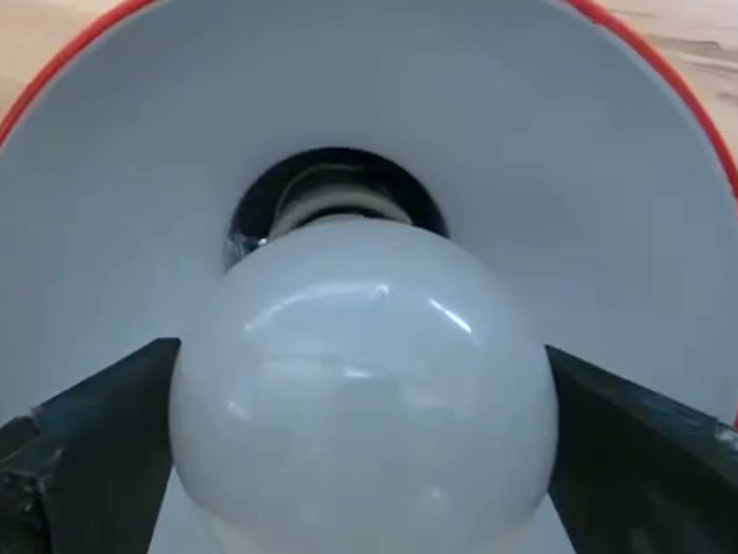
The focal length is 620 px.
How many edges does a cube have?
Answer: A cube has twelve edges.
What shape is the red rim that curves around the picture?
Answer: Round, like a circle
Find the distance between point <148, 393> and the camera.
Answer: 8.4 centimetres, roughly.
Where along the depth axis is point <558, 482>, counting from the camera?
Answer: The depth is 9.6 centimetres.
What depth would a depth sensor at the camera report for the red shade seen at <630, 169>?
Answer: Roughly 10.5 centimetres from the viewpoint.
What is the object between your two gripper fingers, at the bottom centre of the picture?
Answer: A white lightbulb
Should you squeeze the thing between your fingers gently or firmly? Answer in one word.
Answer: Gently
Estimate the distance from the camera to point <666, 545>.
Answer: It's 7.4 centimetres away.
